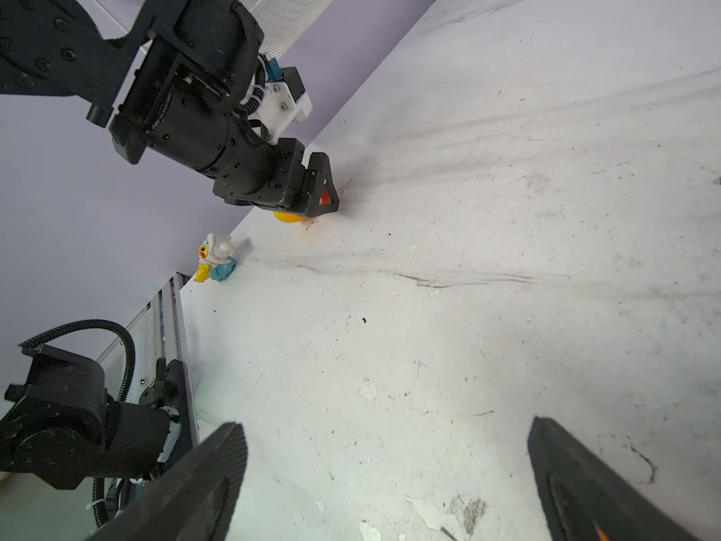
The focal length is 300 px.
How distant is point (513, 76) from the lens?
1.086 ft

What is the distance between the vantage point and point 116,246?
534mm

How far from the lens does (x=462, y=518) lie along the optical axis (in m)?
0.176

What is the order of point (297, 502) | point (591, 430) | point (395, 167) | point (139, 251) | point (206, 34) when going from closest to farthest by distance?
point (591, 430) < point (206, 34) < point (297, 502) < point (395, 167) < point (139, 251)

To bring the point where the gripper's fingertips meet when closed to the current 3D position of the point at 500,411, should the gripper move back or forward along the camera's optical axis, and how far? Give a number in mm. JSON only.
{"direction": "forward", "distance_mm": 94}

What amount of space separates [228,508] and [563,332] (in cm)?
19.7

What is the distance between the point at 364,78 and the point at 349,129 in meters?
0.167

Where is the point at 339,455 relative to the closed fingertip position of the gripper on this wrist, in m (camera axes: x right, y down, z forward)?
(-0.022, 0.085, 0.144)

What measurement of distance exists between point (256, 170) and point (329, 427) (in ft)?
0.752

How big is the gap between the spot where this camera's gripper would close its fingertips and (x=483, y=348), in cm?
14.4

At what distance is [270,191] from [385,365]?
0.636 feet

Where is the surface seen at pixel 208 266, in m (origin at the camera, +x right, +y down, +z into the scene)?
(-0.216, -0.006, 0.456)

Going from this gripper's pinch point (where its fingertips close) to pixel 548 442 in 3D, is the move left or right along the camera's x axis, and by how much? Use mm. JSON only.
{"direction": "right", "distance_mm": 46}

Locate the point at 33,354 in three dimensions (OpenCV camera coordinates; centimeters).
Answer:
(-26.6, 6.4, 27.1)

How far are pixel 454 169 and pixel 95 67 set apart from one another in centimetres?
28.9

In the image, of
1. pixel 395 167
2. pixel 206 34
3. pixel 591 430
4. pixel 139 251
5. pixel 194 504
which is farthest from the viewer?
pixel 139 251

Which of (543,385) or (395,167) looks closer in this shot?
(543,385)

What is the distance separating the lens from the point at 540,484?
0.086 metres

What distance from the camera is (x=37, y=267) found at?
50.0 cm

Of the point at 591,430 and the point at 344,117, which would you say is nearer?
the point at 591,430

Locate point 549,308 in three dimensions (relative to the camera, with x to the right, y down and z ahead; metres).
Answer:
(0.130, 0.024, 0.200)

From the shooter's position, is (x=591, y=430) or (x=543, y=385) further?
(x=543, y=385)

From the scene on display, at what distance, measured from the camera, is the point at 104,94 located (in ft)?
0.667

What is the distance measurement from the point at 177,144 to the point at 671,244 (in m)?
0.353

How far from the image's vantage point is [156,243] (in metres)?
0.557

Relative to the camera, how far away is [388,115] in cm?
44.4

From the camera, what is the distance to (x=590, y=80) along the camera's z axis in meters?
0.268
